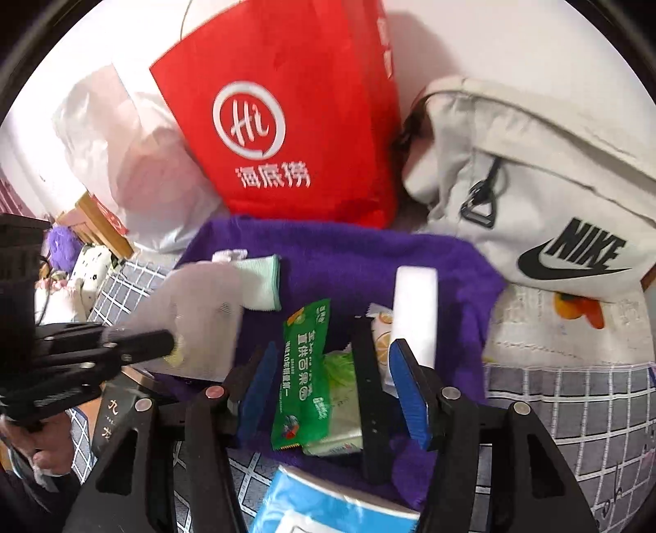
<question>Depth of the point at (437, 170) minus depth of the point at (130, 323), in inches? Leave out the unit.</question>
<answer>2.7</answer>
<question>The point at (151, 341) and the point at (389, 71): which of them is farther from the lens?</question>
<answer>point at (389, 71)</answer>
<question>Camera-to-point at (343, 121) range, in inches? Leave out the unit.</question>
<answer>6.8</answer>
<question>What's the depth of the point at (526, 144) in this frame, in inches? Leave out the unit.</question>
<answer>5.0</answer>
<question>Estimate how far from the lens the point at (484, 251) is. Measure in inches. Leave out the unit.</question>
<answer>7.8</answer>
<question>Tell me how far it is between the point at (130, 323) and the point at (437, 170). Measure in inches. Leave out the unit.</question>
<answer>11.1</answer>
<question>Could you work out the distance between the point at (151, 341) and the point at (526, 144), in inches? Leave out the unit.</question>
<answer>11.9</answer>
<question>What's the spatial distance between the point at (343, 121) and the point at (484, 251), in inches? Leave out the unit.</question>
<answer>6.5</answer>
